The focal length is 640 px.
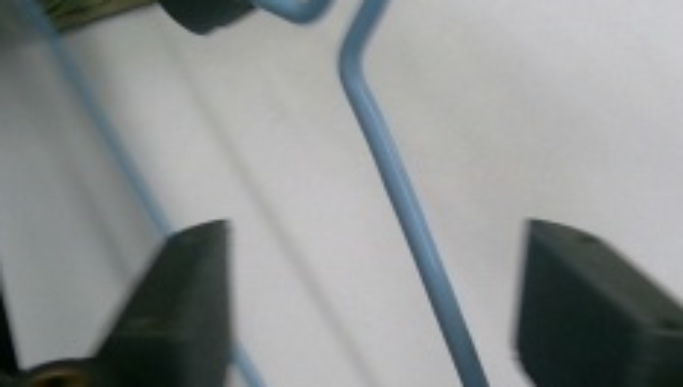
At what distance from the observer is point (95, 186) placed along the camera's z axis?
11.58 inches

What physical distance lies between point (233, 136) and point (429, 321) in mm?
128

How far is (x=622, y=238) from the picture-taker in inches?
11.05

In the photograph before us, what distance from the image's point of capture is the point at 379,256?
0.276 m

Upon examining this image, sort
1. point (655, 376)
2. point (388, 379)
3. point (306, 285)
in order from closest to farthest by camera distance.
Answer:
point (655, 376) → point (388, 379) → point (306, 285)

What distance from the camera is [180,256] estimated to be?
93 mm

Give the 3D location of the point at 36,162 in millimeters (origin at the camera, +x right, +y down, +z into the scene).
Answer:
(-146, -15, 300)

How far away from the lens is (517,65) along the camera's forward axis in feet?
1.088

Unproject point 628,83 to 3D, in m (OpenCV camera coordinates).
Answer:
(0.142, -0.054, 0.326)

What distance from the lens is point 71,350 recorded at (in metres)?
0.253

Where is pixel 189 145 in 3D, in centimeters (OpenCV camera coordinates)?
(-7.3, -2.3, 30.6)

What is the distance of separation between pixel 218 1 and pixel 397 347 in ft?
0.553

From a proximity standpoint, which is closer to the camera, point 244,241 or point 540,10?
point 244,241

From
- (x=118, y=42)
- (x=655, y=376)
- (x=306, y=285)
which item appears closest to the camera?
(x=655, y=376)

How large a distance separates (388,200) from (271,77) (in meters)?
0.092

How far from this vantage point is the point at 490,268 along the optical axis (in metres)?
0.273

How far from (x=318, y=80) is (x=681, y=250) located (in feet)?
0.606

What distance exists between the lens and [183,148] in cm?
30.5

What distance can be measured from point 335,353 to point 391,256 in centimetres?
4.9

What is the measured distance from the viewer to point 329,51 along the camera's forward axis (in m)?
0.336

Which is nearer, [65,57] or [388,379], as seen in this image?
[388,379]

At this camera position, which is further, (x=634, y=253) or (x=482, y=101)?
(x=482, y=101)

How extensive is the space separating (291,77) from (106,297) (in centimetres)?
14.1
